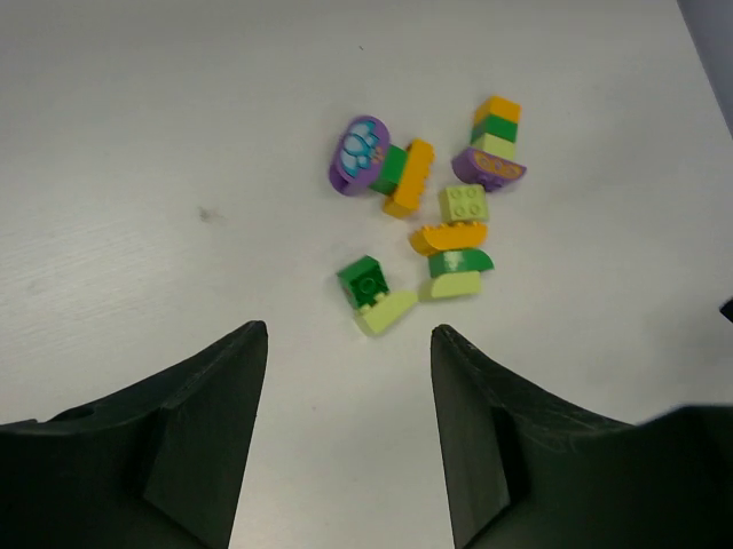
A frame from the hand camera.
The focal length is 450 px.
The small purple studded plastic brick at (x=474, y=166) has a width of 0.027 m.
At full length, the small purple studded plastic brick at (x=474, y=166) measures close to 0.057 m.
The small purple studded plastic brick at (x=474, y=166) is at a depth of 0.397 m.
